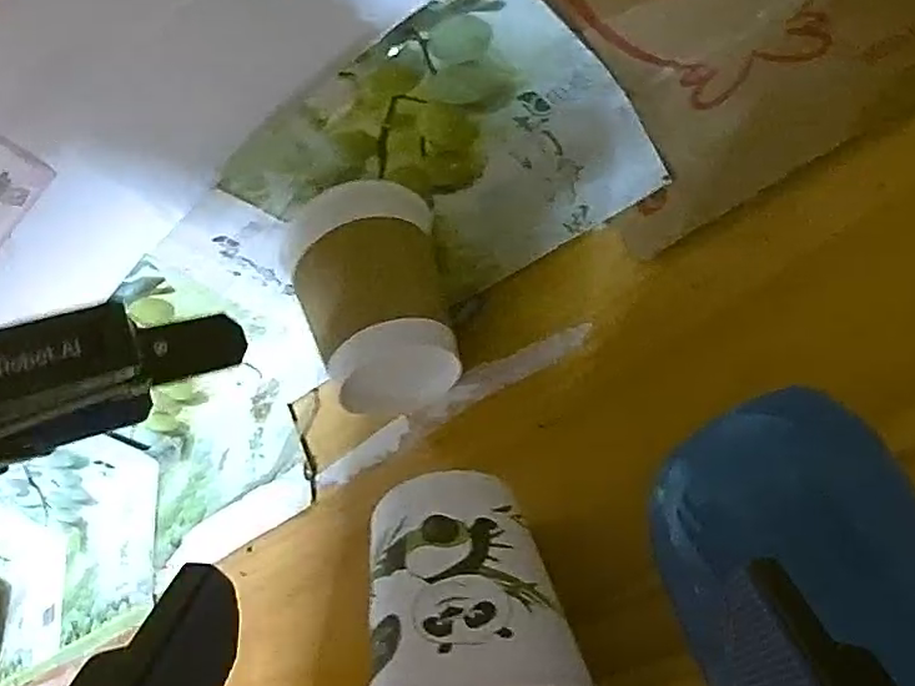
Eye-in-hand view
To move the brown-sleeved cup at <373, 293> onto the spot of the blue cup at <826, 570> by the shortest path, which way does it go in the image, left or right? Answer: Right
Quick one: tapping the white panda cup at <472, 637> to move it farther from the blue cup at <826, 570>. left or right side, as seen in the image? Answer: Right
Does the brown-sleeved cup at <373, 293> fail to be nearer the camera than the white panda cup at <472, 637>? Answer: Yes
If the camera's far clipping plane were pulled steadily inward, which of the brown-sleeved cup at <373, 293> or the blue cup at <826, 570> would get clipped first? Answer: The brown-sleeved cup
